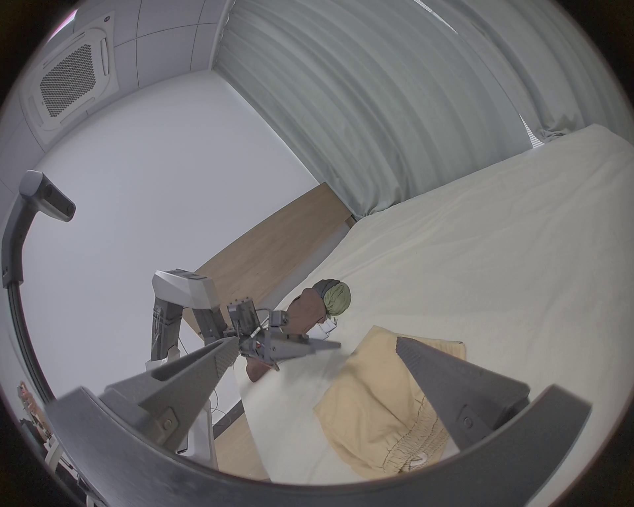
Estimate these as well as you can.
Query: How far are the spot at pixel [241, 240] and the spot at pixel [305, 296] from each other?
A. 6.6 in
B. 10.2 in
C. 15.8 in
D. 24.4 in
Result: D
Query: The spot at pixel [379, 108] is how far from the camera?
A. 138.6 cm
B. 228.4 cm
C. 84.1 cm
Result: C
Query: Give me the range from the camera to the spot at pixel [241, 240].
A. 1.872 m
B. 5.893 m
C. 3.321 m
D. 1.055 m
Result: D
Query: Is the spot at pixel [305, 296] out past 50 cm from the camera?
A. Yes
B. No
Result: A
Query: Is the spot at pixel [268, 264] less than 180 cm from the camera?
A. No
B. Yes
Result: B
